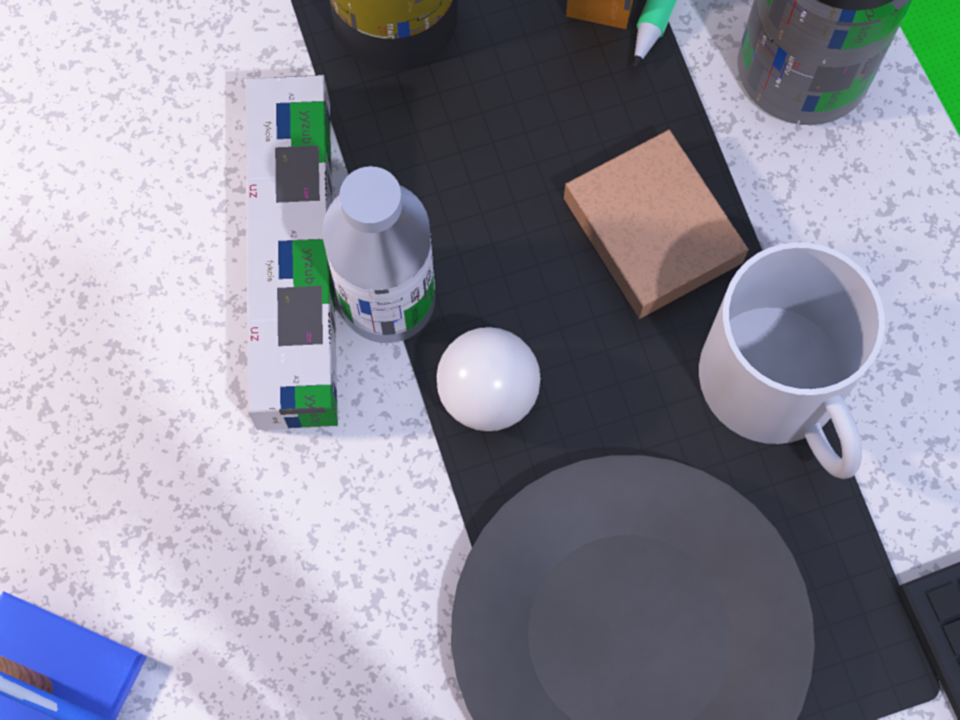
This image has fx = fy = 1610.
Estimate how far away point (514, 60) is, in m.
0.976
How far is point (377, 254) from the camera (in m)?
0.811
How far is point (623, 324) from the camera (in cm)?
92.5
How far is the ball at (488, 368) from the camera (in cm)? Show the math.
Actual size ≈ 5.6 cm
Endpoints: (488, 327), (488, 430)
Size in the image = 430 − 327 = 103 px
Depth = focal length × actual size / size in the image = 1610 × 5.6 / 103 = 87.5 cm
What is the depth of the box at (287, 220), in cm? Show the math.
Actual size ≈ 20.4 cm
Endpoints: (284, 77), (293, 428)
Size in the image = √((293 − 284)² + (428 − 77)²) = 351 px
Depth = focal length × actual size / size in the image = 1610 × 20.4 / 351 = 93.6 cm
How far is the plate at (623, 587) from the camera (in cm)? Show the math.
Actual size ≈ 18.6 cm
Endpoints: (456, 587), (805, 587)
Size in the image = 805 − 456 = 349 px
Depth = focal length × actual size / size in the image = 1610 × 18.6 / 349 = 85.8 cm
